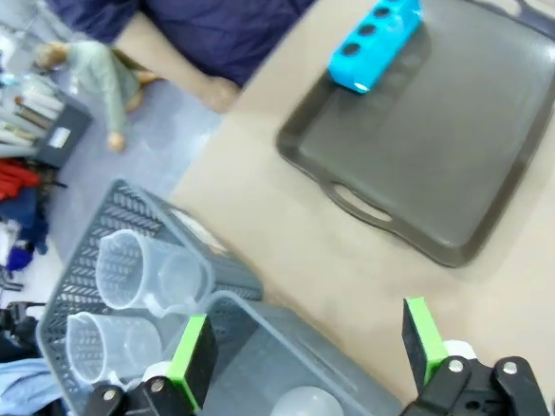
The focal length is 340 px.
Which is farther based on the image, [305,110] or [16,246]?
[16,246]

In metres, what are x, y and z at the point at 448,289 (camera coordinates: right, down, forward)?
(0.184, 0.087, 0.334)

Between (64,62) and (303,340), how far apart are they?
234.0cm

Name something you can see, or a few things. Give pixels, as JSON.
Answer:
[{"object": "measuring beaker", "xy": [140, 267]}]

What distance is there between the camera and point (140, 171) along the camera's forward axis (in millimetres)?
1965

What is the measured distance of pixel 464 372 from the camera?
8.0cm

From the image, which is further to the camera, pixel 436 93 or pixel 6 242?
pixel 6 242

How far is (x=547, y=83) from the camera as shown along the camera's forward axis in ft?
1.068

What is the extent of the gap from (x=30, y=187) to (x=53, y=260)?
0.605 metres

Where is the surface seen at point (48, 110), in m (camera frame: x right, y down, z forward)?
(-1.721, -0.753, 2.132)

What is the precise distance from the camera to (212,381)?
1.327ft

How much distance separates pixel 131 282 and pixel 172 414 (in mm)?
389

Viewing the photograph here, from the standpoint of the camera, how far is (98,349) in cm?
43.2

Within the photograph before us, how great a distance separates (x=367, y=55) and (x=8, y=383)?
1951 millimetres

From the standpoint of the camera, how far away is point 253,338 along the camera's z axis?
0.405 meters

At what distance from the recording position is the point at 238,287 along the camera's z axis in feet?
1.180

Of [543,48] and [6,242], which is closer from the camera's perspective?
[543,48]

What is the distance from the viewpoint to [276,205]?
44.9 centimetres
